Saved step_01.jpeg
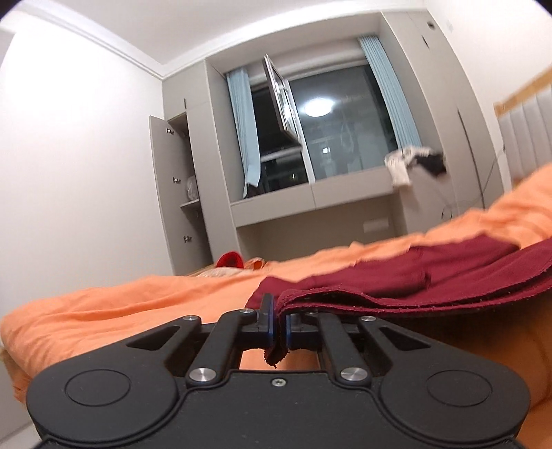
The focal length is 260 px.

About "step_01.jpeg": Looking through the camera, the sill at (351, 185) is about 1.97 m away.
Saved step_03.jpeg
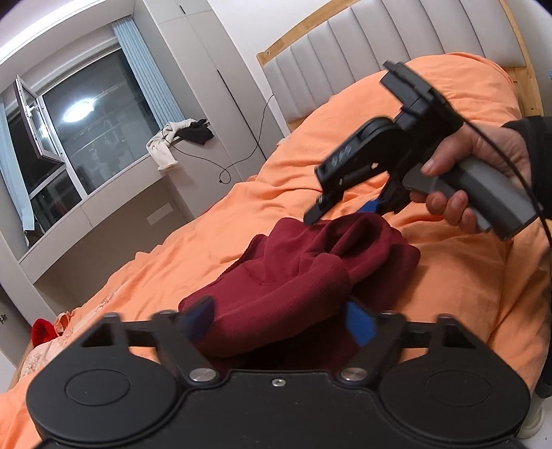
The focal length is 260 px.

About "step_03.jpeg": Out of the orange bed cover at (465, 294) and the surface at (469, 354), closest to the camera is the surface at (469, 354).
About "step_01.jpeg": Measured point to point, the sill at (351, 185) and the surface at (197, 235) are 1.57 m apart.
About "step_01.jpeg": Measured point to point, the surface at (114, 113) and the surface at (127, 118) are 0.16 m apart.
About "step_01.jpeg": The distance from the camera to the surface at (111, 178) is 1.59 m.
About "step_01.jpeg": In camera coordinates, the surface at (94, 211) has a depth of 1.41 m.
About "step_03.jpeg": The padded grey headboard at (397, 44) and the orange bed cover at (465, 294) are 1.12 m apart.
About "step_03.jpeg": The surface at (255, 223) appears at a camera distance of 0.51 m.
